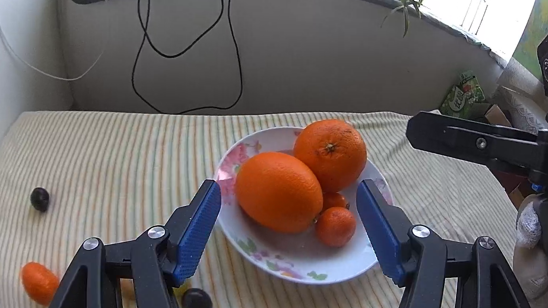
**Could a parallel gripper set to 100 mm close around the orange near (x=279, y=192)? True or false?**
True

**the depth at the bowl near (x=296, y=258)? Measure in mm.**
Approximately 176 mm

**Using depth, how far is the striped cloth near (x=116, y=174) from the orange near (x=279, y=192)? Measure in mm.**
Approximately 175 mm

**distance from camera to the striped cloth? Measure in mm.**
Approximately 204 mm

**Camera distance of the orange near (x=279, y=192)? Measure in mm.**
Approximately 175 mm

